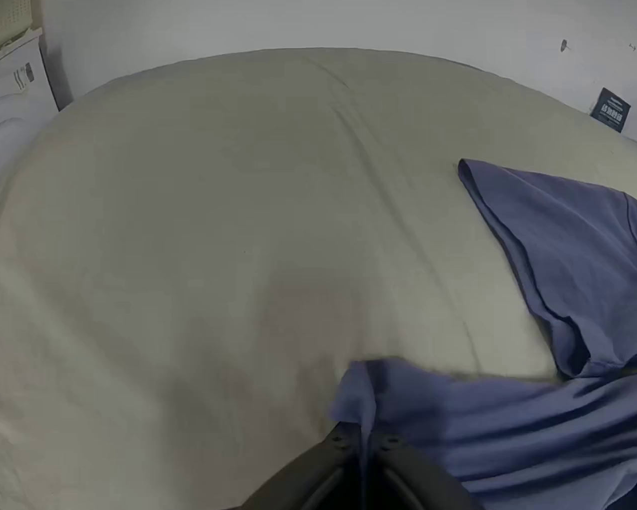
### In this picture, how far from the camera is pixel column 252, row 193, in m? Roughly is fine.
0.17

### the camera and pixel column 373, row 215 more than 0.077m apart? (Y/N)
Y

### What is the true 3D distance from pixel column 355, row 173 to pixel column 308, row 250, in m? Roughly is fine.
0.07

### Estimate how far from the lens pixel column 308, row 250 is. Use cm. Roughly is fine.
14

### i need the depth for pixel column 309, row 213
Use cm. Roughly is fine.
16

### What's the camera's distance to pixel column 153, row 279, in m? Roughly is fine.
0.14

